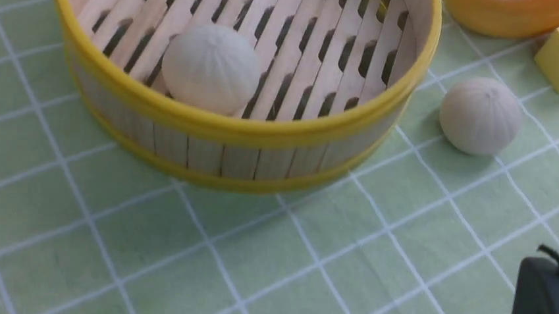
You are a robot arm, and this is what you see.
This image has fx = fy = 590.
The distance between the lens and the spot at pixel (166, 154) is 31.7cm.
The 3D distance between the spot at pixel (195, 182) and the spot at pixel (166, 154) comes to 2.5cm.
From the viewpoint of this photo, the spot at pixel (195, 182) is 33.2cm away.
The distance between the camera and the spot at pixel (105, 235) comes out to 31.1cm.
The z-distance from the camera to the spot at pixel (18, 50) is 36.2cm.
